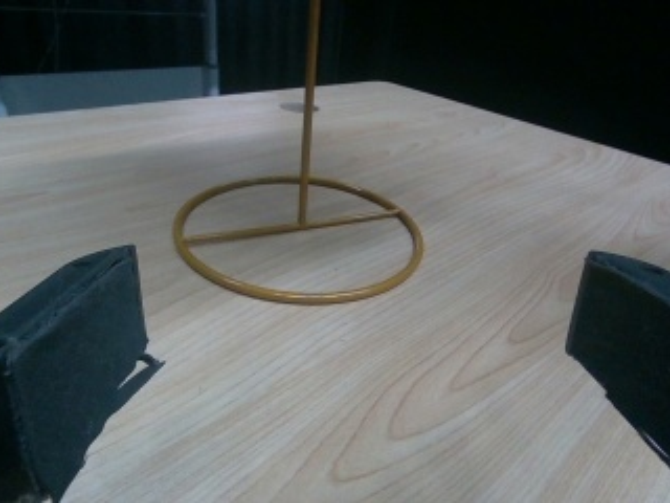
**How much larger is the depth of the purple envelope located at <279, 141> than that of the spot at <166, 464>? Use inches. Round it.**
can't see any purple envelope

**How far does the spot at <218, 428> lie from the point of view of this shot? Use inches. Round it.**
6

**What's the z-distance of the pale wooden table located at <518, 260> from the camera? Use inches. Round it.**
12

